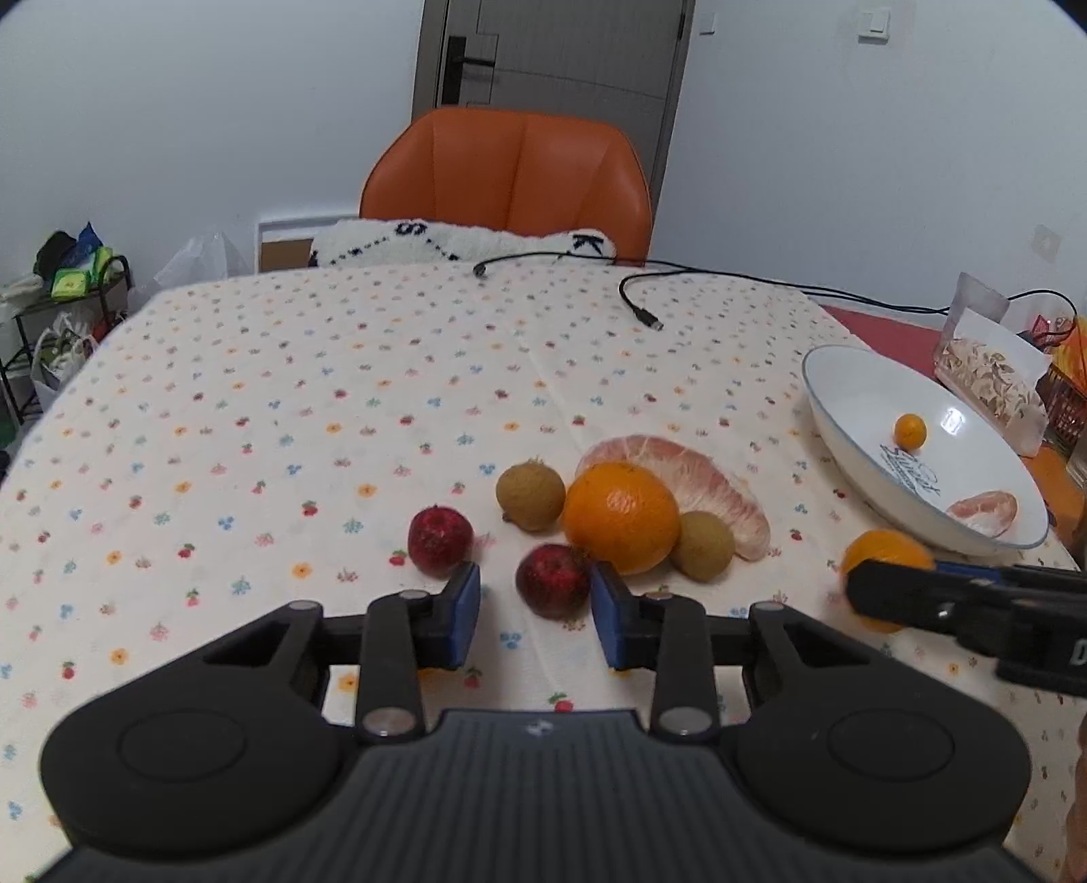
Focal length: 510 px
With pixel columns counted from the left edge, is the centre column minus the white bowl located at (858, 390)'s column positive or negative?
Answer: negative
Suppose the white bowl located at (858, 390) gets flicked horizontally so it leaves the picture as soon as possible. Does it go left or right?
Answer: right
